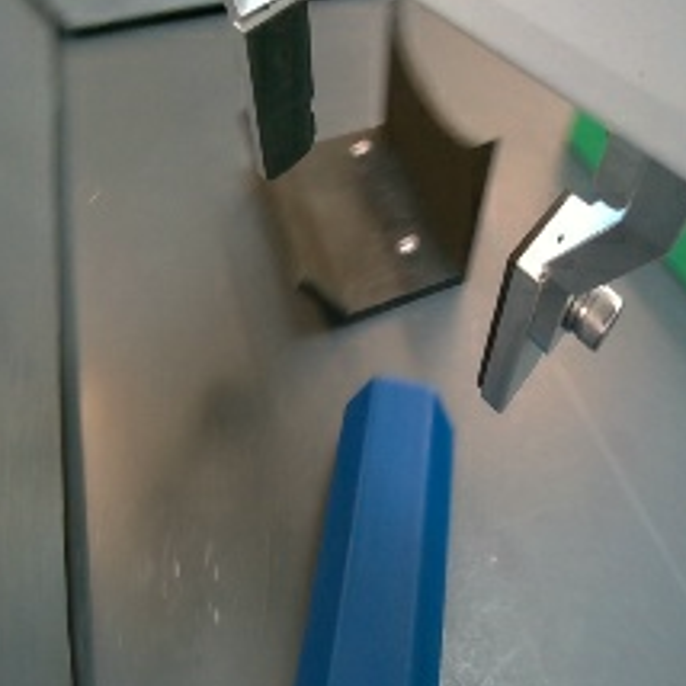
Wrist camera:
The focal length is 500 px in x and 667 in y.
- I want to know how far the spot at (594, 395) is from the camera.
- 26.2 centimeters.
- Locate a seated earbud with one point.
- Not found.
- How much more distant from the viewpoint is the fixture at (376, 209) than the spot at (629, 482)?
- 7.9 centimeters.
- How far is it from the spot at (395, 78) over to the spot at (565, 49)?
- 27.5 centimeters.
